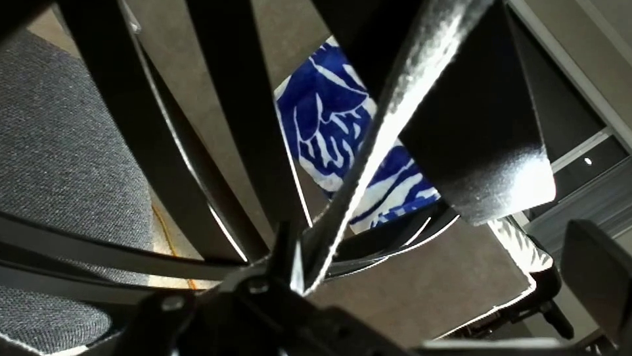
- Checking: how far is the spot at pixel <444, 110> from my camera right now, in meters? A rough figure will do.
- That's 0.18 m.
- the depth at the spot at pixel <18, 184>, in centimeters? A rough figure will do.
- Somewhere near 49 cm.
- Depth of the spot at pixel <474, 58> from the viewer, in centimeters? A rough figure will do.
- That's 16 cm.
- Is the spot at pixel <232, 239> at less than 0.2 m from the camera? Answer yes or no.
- No.
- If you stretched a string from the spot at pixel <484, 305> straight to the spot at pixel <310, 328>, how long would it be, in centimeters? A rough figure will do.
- I'd say 136 cm.
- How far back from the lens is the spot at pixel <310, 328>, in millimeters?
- About 92 mm from the camera.
